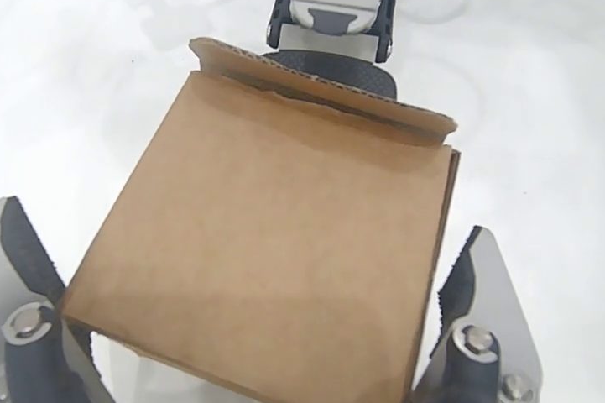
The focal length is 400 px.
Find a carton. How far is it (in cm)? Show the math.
Pixel: (288, 196)
Edge pixels: (125, 185), (431, 286)
Size in pixels = √((431 − 125)² + (286 − 185)²) = 322 px
Actual size ≈ 8.2 cm
Distance from the camera = focal length × actual size ÷ size in pixels = 400 × 8.2 ÷ 322 = 10.2 cm
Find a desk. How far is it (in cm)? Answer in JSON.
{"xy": [586, 179], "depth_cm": 20.4}
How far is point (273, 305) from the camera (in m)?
0.092
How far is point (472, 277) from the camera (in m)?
0.099
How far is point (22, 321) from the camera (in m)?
0.077
